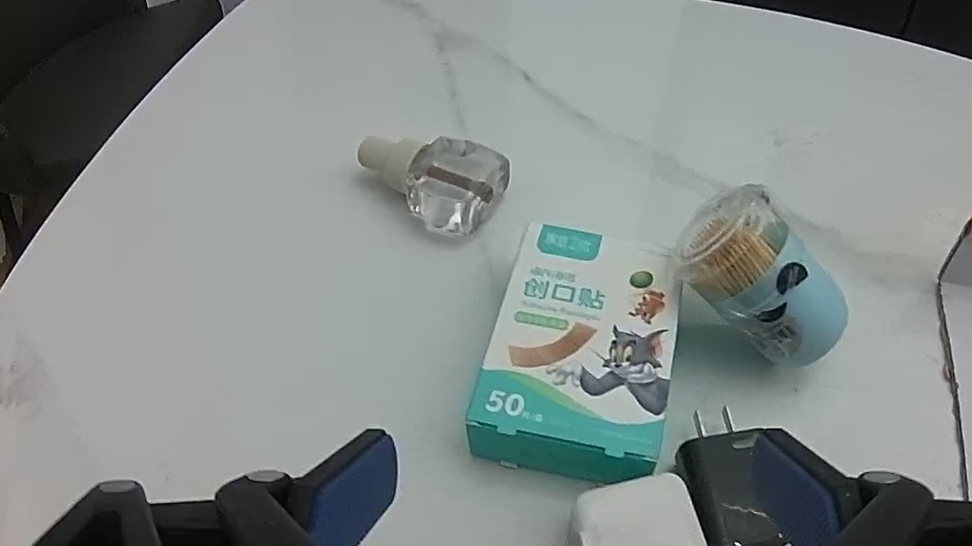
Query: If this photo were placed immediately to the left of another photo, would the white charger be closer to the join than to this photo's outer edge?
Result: Yes.
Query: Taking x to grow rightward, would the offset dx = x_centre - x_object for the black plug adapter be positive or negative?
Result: Negative.
